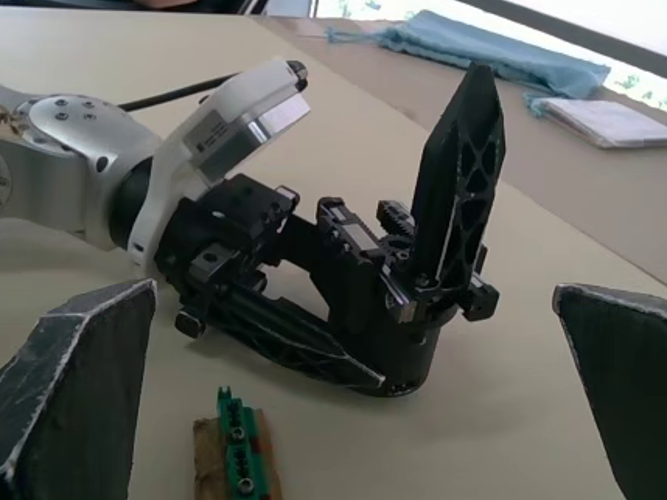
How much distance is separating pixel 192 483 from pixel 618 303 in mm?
166

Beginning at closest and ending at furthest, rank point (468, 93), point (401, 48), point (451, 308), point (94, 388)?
point (94, 388), point (468, 93), point (451, 308), point (401, 48)

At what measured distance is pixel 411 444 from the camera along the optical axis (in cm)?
23.6

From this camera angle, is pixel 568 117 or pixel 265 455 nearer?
pixel 265 455

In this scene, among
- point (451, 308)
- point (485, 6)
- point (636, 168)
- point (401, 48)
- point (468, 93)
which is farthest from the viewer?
point (485, 6)

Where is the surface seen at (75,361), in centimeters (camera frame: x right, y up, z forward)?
(-3.0, -1.3, 7.0)

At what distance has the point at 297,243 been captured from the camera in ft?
0.882

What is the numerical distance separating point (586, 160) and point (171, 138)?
0.429 m

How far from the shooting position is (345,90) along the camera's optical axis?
1.942 ft

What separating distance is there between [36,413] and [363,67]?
2.152 feet

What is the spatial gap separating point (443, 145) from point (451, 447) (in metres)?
0.120

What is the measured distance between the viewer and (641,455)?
85 millimetres

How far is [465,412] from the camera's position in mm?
255

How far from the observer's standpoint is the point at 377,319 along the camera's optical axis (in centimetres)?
23.1

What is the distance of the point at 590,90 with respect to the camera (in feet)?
2.332

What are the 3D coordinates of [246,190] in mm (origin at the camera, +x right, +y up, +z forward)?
(-37, 26, 263)

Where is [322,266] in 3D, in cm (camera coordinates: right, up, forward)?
(-0.4, -0.7, 25.5)

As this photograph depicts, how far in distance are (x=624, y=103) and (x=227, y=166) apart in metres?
0.655

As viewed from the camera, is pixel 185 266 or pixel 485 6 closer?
pixel 185 266

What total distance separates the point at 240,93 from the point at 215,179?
0.128 feet

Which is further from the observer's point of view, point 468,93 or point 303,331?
point 303,331

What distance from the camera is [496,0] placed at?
3.578 ft

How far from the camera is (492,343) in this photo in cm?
29.6
